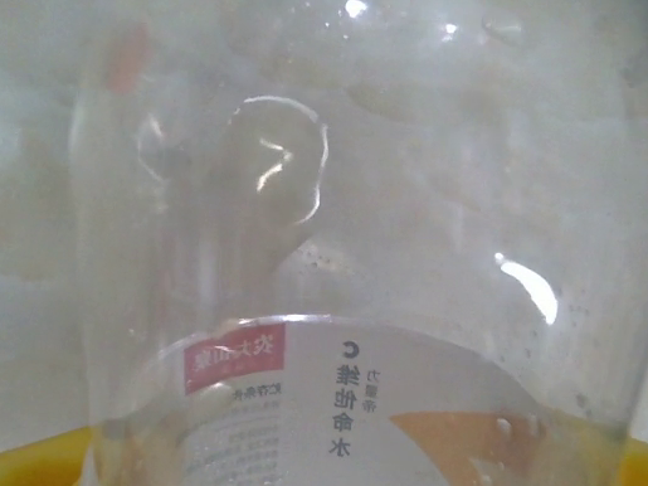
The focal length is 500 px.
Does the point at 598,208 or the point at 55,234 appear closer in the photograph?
the point at 55,234

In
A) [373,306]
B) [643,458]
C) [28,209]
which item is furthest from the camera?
[373,306]

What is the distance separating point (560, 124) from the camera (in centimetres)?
16.3

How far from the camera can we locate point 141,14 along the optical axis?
0.102m

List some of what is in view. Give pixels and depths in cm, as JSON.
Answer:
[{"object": "bottle", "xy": [378, 261], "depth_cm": 14.4}]

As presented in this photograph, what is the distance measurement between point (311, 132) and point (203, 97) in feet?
0.091

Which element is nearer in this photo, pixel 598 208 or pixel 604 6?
pixel 604 6

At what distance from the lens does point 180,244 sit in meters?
0.118

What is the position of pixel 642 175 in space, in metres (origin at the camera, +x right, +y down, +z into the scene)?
(0.124, -0.026, 0.190)

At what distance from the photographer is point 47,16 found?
95mm

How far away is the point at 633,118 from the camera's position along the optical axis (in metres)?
0.179

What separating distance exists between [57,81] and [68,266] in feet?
0.125

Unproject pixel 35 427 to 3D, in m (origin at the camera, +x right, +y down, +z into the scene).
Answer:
(-0.066, 0.042, 0.112)

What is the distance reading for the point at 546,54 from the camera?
153mm

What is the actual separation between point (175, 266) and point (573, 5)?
142 mm

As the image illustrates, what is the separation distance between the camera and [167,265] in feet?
0.387

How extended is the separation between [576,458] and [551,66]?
12.6 centimetres

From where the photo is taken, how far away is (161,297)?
0.391 feet
